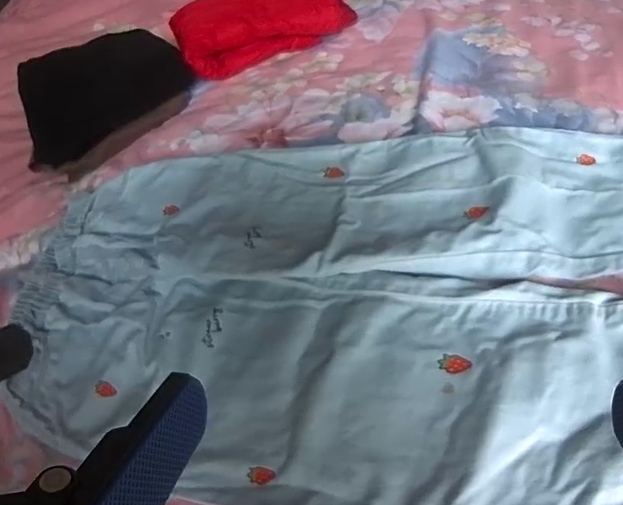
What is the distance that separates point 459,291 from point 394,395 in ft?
0.289

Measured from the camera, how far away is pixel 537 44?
52.2 centimetres

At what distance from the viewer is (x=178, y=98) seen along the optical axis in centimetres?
63.3

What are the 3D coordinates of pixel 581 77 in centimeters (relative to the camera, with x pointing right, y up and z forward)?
(30.0, 20.2, 45.9)

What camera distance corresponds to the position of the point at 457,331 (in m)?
0.310

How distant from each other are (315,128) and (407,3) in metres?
0.306

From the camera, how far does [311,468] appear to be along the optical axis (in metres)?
0.275

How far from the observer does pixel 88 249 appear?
469 mm

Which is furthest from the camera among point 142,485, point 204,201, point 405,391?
point 204,201

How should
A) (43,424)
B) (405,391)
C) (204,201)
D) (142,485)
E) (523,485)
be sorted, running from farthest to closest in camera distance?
(204,201)
(43,424)
(405,391)
(523,485)
(142,485)

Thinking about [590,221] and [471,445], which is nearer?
[471,445]

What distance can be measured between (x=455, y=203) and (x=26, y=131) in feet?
2.320

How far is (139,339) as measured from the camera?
1.217ft

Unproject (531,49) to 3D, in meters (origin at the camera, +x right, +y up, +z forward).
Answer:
(0.265, 0.256, 0.517)

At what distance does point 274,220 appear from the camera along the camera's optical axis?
423 mm

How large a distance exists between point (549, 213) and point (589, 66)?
260 millimetres

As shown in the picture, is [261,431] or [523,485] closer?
[523,485]

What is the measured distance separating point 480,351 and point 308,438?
12.4 centimetres

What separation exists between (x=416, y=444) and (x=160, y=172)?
384mm

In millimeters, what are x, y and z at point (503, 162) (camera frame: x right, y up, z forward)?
(162, 77, 382)

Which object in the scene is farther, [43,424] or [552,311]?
[43,424]

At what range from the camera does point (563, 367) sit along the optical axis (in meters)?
0.262

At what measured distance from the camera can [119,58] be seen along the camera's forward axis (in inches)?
23.96
